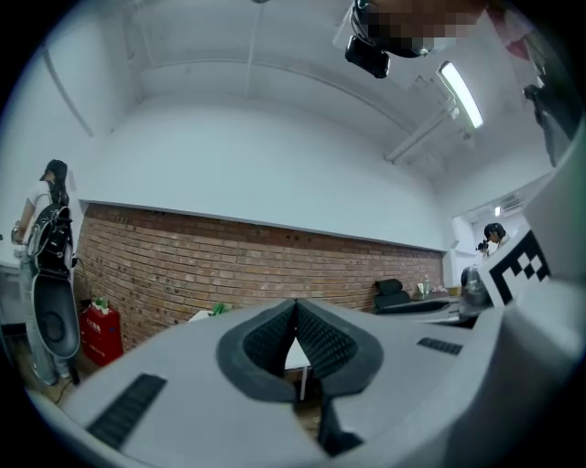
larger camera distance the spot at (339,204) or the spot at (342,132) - The spot at (342,132).
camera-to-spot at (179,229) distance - 0.88 metres.
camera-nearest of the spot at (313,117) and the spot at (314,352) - The spot at (314,352).
